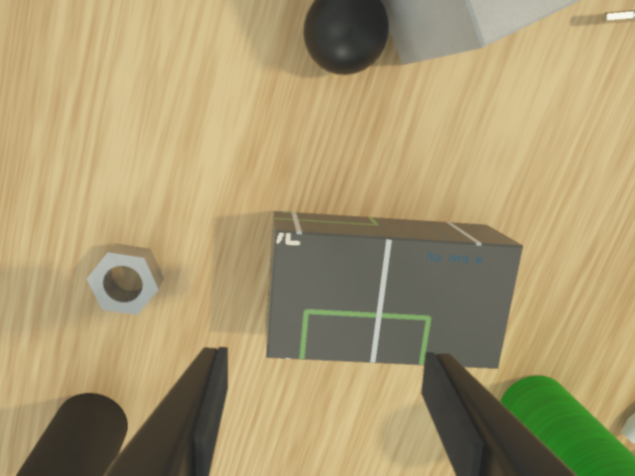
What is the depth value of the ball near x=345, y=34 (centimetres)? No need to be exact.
18 centimetres
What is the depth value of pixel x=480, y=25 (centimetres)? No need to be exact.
14 centimetres
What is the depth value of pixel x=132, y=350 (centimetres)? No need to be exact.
23 centimetres
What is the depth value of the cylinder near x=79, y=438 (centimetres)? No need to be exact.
21 centimetres
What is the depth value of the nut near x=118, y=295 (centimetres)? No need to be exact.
22 centimetres
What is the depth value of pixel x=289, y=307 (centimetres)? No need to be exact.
20 centimetres
